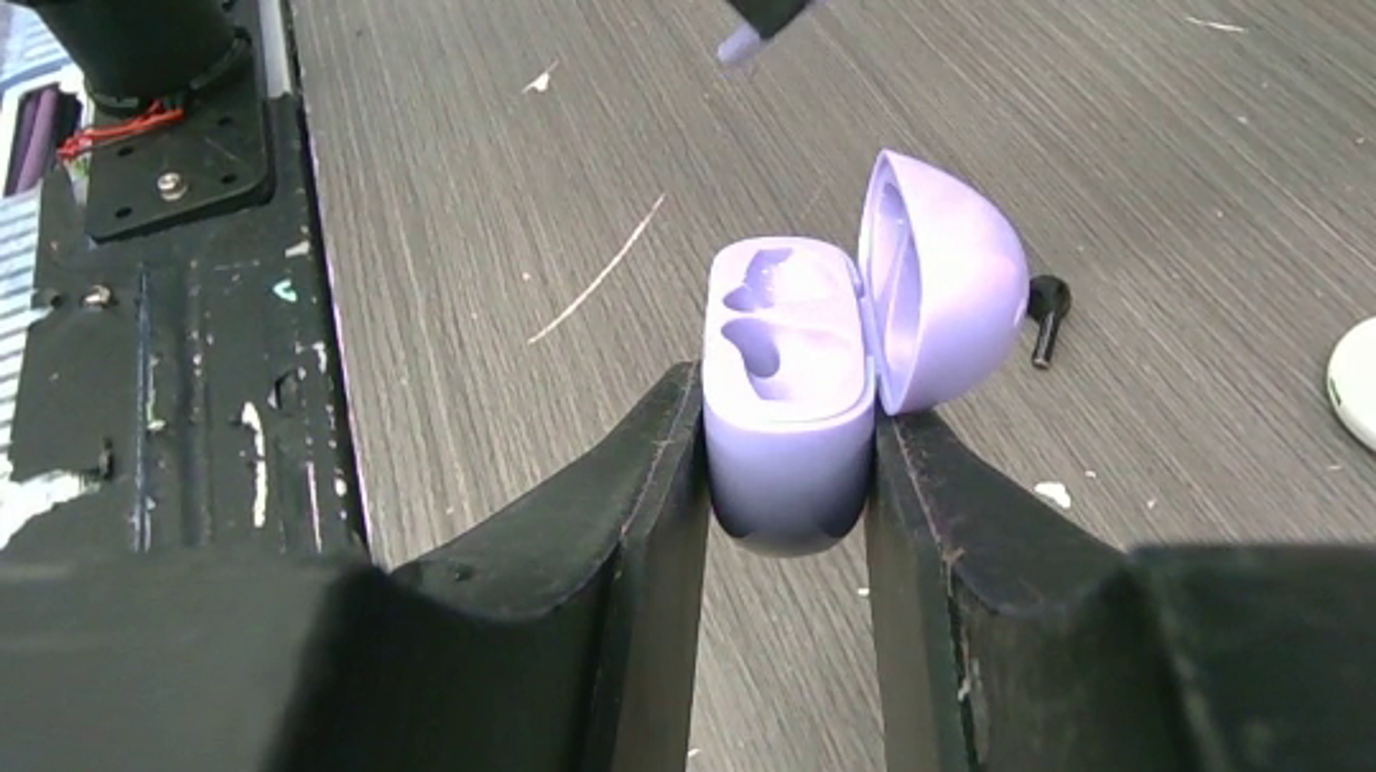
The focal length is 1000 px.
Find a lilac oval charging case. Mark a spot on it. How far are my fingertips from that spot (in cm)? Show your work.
Where the fingertips would meet: pixel (786, 389), depth ≈ 14.9 cm
Lilac oval charging case: pixel (824, 335), depth ≈ 12.3 cm
Forward = object depth − fingertip depth = 12.3 − 14.9 = -2.6 cm
Right of the fingertips ≈ 0.5 cm
Down from the fingertips ≈ -1.0 cm
Straight-line distance = √(forward² + right² + down²) = √((-2.6)² + 0.5² + (-1.0)²) = 2.8 cm
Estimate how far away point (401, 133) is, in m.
0.422
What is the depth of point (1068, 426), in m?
0.306
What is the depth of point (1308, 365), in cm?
31.3
